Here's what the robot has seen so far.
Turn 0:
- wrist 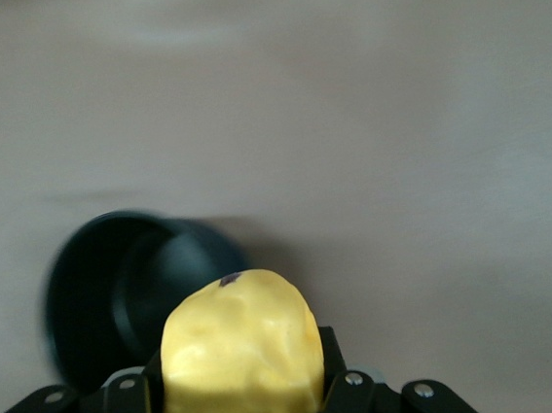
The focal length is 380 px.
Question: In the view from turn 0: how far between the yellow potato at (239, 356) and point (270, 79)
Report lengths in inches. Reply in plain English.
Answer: Roughly 11.3 inches in a straight line.

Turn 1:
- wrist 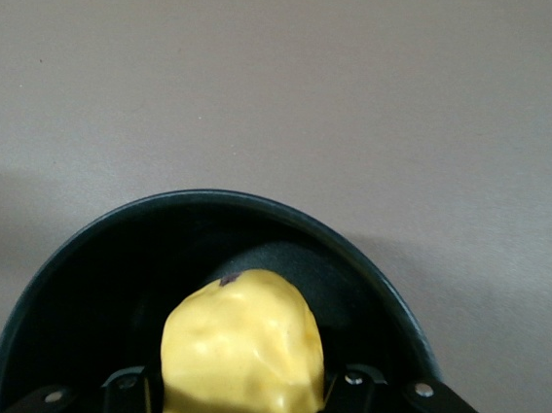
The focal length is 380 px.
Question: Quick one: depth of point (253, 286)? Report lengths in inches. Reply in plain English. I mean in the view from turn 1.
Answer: Around 5.2 inches.

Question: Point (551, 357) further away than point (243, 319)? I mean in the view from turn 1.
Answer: Yes.

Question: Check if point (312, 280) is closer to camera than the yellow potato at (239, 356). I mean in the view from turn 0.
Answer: No.

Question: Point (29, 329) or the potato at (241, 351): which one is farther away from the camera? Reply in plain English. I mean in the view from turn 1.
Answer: Probably point (29, 329).

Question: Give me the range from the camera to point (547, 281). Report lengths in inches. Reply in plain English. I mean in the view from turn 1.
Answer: Depth: 7.6 inches.

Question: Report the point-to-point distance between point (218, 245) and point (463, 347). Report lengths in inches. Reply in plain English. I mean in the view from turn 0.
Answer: roughly 8.5 inches

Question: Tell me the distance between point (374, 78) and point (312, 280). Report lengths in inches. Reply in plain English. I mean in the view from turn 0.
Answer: The distance is about 7.3 inches.

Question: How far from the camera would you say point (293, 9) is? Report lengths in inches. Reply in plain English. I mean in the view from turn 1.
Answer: Somewhere near 9.3 inches.

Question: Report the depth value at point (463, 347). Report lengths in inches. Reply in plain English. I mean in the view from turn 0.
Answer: Depth: 11.8 inches.

